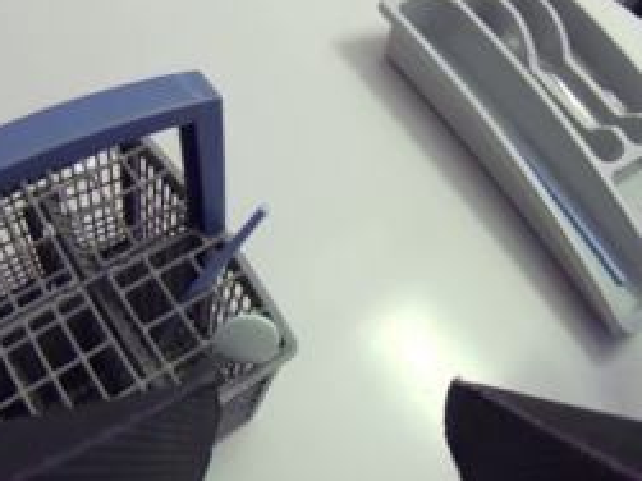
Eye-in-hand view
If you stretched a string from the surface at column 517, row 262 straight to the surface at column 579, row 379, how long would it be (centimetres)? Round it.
11 centimetres
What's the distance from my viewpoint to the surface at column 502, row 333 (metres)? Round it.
0.41 metres
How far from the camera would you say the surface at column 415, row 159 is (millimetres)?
474 millimetres
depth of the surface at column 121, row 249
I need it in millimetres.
250 millimetres
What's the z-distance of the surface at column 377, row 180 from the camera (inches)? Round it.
18 inches
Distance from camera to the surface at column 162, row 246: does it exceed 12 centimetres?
Yep
